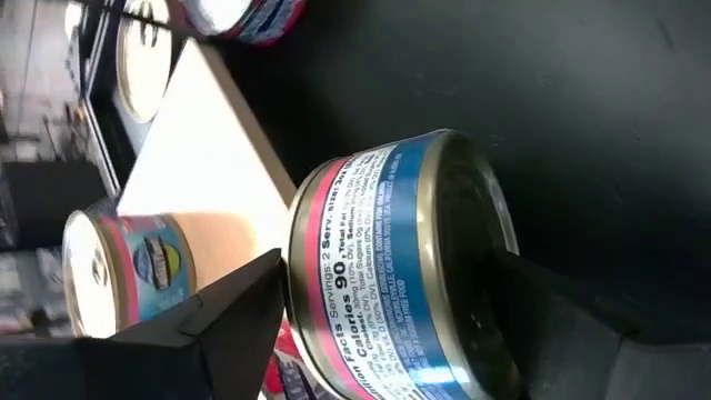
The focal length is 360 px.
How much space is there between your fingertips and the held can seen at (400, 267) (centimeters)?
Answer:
Approximately 3.0 cm.
